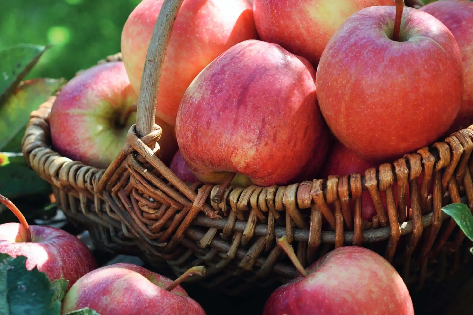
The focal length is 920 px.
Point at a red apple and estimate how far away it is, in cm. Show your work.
Location: (390, 82)
Endpoints: (359, 154), (419, 11)
Size in the image = √((419 − 359)² + (154 − 11)²) = 155 px
True size ≈ 7.1 cm
Distance from the camera = focal length × true size ÷ size in the image = 920 × 7.1 ÷ 155 = 42.1 cm
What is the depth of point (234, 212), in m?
0.423
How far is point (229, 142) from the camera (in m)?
0.426
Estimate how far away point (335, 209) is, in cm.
41.4
